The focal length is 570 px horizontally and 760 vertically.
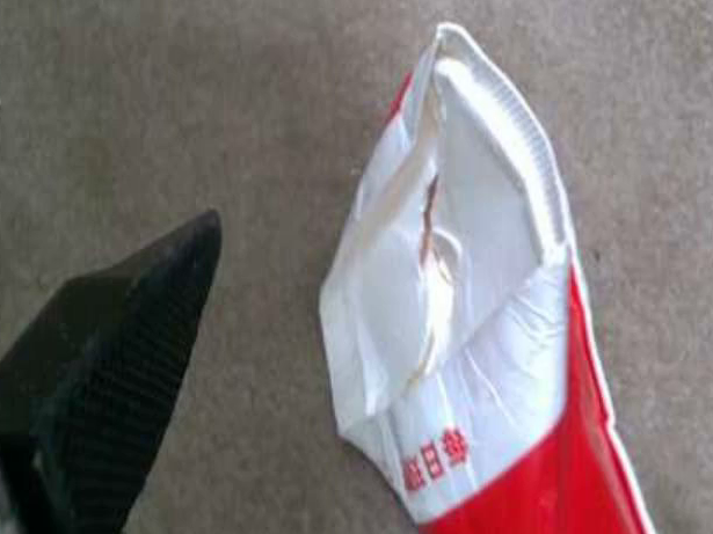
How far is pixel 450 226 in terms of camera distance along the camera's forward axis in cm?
14.9

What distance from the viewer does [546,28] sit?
259mm

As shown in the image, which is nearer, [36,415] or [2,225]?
[36,415]

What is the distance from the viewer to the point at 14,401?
0.246 feet

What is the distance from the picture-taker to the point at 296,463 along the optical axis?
0.557 feet

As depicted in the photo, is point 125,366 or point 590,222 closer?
point 125,366

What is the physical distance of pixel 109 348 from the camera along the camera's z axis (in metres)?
0.084

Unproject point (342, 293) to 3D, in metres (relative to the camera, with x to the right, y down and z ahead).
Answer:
(-0.004, 0.006, 0.173)

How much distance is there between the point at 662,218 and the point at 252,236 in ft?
0.553

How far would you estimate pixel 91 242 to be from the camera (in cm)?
18.5

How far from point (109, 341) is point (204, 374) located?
9.3 cm

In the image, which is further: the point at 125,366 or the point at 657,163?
the point at 657,163

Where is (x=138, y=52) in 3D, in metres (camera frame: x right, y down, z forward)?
(-0.080, -0.060, 0.215)

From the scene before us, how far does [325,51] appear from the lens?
0.231 meters

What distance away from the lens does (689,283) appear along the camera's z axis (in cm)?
21.5

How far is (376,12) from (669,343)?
0.160 meters

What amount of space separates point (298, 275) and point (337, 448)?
0.045m
